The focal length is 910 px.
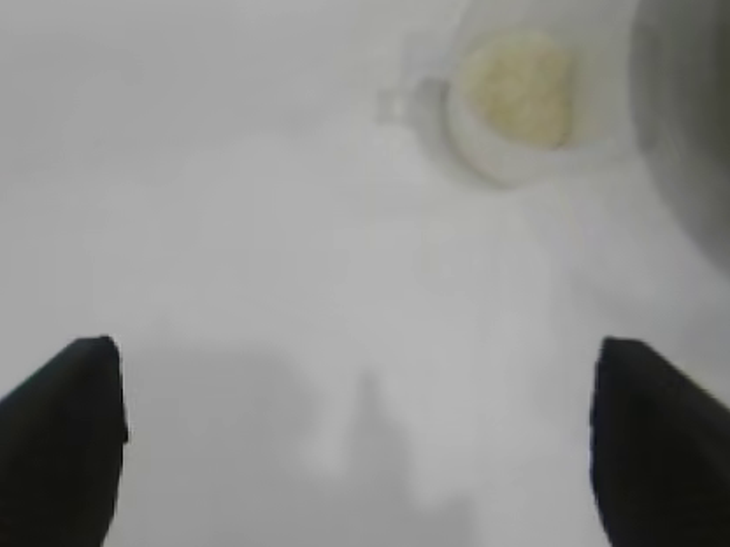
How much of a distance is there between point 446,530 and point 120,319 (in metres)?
0.156

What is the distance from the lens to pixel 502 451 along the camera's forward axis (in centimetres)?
37.0

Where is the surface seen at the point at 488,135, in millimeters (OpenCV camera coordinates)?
(50, -56, 366)

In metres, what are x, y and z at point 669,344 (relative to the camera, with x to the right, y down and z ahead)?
(0.125, 0.029, 0.378)

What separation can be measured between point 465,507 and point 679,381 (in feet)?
0.881

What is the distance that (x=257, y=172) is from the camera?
1.269 feet

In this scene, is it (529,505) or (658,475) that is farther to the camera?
(529,505)

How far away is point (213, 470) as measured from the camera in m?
0.367

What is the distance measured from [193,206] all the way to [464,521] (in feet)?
0.554

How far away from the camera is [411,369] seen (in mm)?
374

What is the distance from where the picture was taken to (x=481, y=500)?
36.6cm

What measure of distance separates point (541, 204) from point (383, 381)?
0.330ft

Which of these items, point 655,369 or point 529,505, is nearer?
point 655,369

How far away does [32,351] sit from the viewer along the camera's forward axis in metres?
0.373

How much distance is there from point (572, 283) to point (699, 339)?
2.18 inches

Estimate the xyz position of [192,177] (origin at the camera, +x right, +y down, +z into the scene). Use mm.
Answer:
(-74, -41, 386)

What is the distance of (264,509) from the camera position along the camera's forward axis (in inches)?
14.35

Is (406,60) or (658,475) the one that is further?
(406,60)

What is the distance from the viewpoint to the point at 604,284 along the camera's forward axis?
1.251ft

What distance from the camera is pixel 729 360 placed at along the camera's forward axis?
377mm

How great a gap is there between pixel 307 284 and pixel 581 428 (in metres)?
0.125
